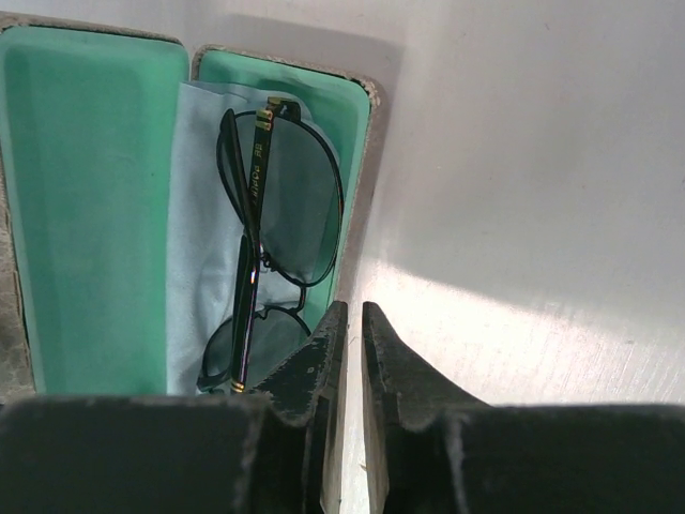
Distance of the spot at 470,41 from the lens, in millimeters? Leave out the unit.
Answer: 134
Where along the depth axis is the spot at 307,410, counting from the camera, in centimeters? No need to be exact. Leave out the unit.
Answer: 7
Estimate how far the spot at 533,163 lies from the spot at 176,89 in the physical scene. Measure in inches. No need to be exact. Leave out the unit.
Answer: 5
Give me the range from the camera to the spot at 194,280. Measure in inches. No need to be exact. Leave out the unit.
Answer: 7
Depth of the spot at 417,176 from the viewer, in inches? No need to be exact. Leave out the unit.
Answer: 6
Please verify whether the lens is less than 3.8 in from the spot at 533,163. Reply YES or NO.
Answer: NO
